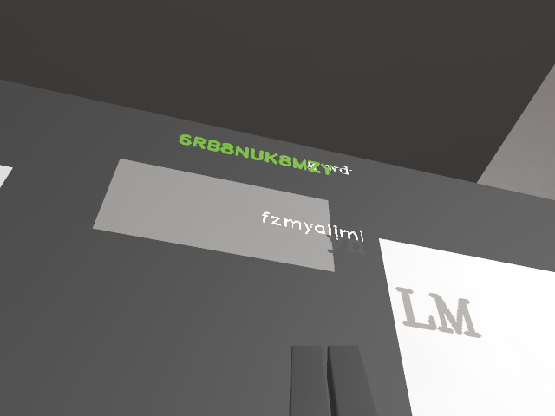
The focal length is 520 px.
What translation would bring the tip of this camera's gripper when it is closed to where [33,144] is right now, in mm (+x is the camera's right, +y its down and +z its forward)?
(-169, -81, 207)

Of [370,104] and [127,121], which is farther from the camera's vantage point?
[370,104]

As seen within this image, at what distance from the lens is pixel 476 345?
305mm

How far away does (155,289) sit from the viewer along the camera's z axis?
0.277 meters

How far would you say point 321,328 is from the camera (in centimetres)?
28.5

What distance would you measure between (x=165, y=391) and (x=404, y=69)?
51.7cm

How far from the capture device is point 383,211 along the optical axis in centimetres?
37.6

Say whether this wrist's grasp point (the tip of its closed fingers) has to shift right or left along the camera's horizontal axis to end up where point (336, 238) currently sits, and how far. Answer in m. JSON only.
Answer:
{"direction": "right", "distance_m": 0.027}

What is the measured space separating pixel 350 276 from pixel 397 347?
52 mm

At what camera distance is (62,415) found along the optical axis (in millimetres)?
219

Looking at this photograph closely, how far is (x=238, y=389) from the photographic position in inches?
9.73

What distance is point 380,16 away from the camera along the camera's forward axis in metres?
0.594

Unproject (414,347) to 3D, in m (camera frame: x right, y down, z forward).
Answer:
(0.077, 0.078, 0.292)

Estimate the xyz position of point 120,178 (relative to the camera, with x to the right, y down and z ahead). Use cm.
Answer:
(-10.0, -1.9, 33.3)

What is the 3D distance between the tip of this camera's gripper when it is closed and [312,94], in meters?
0.564

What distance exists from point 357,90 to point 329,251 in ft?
1.235

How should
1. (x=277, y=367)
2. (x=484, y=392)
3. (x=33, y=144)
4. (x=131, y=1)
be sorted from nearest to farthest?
(x=277, y=367) → (x=484, y=392) → (x=33, y=144) → (x=131, y=1)

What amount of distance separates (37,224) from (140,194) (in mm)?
63

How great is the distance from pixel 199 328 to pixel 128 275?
49 mm

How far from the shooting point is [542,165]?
231.7cm

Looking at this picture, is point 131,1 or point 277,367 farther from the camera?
point 131,1

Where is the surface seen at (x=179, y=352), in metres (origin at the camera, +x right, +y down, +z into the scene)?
(-0.048, 0.070, 0.254)

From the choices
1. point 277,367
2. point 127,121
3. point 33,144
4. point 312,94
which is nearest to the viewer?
point 277,367

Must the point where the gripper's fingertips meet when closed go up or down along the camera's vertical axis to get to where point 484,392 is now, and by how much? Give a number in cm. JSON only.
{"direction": "down", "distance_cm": 6.0}

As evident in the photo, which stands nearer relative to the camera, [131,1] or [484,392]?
[484,392]

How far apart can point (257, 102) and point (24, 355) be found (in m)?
0.489

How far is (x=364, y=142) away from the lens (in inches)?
27.94
